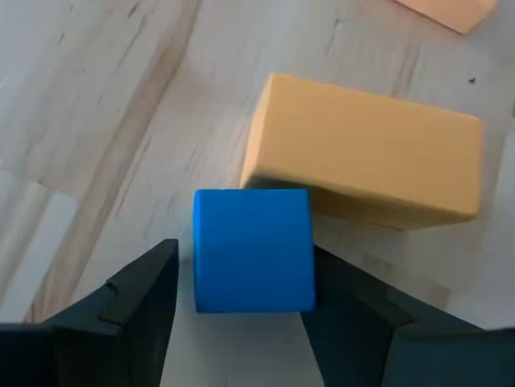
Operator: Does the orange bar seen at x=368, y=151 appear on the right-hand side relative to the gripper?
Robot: Yes
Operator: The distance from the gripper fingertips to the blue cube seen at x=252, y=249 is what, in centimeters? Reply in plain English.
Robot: The straight-line distance between the gripper tips and the blue cube seen at x=252, y=249 is 2.6cm.
